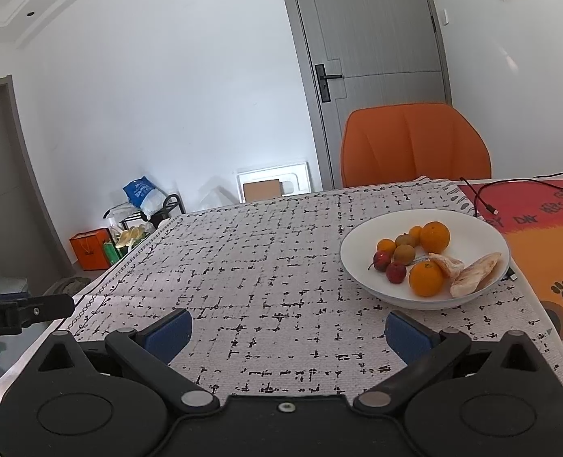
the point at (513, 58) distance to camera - 75.1 centimeters
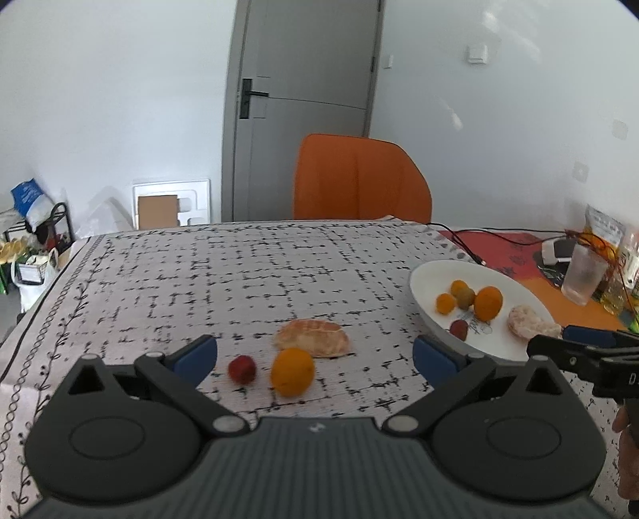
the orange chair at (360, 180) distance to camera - 87.5 centimeters
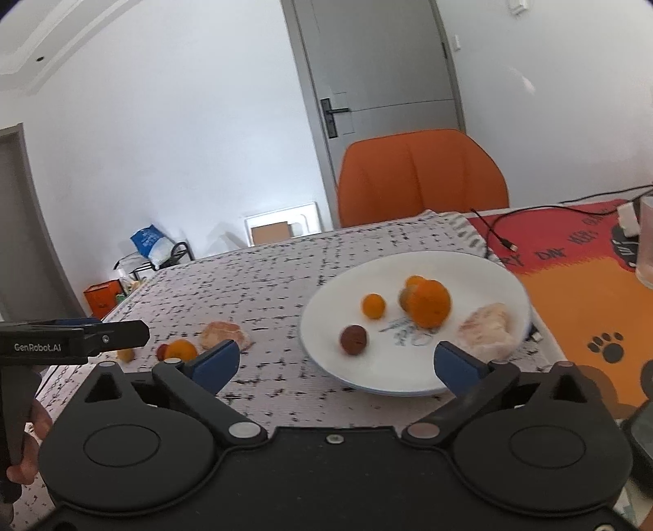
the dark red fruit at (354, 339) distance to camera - 25.7 centimeters
